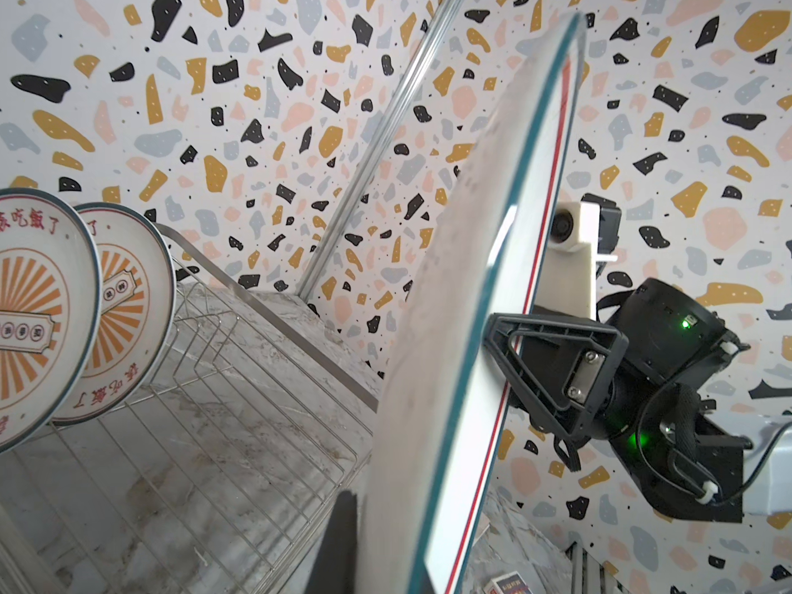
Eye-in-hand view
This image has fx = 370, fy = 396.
(1) Would pulling the dish rack located at (158, 509) to the right bring it closer to the centre of the photo?
Options: no | yes
Solution: yes
(2) Would the right arm have the shorter reach to the top plate located at (6, 261), if arms stood at the photo's left and right edges?
Options: yes | no
Solution: no
